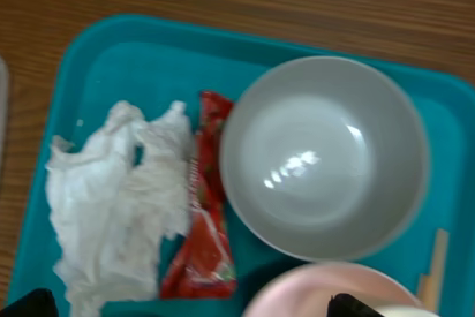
> The red snack wrapper at (206,204) is the target. Which way does the teal tray at (112,48) have to move in the image to reach it, right or left?
Right.
> The teal tray at (112,48) doesn't move. Which direction in the frame, up or down, does the red snack wrapper at (206,204) have to travel to reach it?
Up.
> The red snack wrapper at (206,204) is the target. Which way does the crumpled white tissue at (112,204) have to move in the image to reach it, right or left?
Right.
> Along the horizontal axis, is the end effector right of the pale bowl at (321,158)?
No.
> Which direction in the image, down or up, should the teal tray at (112,48) be moved toward the crumpled white tissue at (112,204)?
Down.
